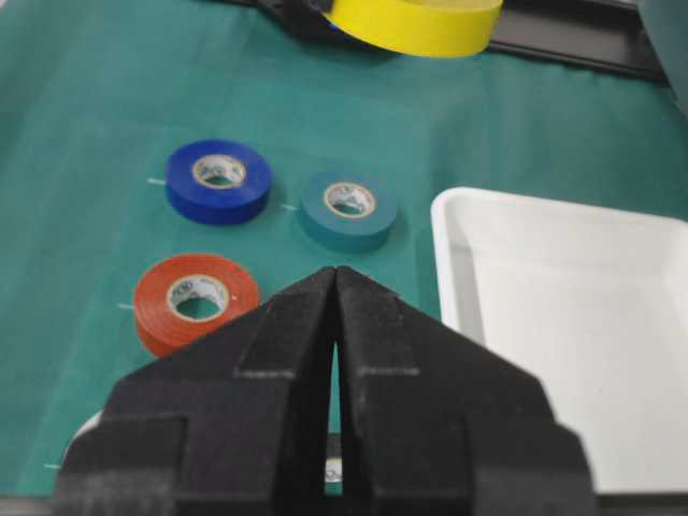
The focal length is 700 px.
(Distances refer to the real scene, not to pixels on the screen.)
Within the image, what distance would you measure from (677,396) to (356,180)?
27.4 centimetres

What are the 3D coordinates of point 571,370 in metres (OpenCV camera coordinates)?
(0.156, 0.069, 0.470)

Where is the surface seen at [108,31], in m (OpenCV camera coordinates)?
(-0.213, -0.217, 0.644)

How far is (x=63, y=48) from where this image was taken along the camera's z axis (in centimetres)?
61.2

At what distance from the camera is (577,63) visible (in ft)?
2.571

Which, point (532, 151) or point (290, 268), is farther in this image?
point (532, 151)

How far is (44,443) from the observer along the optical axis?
0.363 meters

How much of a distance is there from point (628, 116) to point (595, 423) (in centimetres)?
41.1

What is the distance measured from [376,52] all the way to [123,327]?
0.427 meters

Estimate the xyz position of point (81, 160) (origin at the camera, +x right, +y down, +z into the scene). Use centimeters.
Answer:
(-19.1, -7.9, 51.7)

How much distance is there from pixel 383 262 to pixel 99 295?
19.5 centimetres

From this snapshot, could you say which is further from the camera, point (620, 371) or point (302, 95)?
point (302, 95)

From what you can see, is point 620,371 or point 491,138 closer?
point 620,371

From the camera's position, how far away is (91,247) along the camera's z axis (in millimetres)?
461

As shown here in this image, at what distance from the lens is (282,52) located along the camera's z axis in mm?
681

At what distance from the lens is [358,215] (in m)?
0.503

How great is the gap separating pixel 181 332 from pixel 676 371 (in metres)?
0.341

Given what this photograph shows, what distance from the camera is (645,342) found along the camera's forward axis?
502 mm

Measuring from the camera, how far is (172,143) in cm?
55.2

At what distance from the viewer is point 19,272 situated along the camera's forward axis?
0.436m

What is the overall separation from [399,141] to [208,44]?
21.0cm
